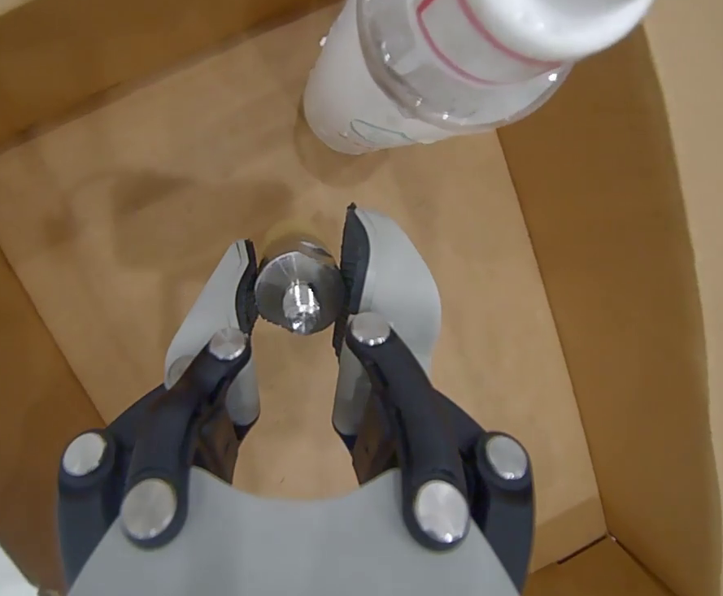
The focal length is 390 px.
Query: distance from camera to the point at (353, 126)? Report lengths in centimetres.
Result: Somewhere near 9.5 cm.
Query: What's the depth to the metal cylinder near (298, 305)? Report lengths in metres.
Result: The depth is 0.102 m.
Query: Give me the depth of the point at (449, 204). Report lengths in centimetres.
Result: I'd say 16.7 cm.
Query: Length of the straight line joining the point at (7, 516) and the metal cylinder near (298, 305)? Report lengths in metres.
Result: I get 0.108 m.
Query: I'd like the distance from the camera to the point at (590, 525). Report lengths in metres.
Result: It's roughly 0.243 m from the lens.
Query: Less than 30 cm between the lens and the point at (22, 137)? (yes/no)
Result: yes
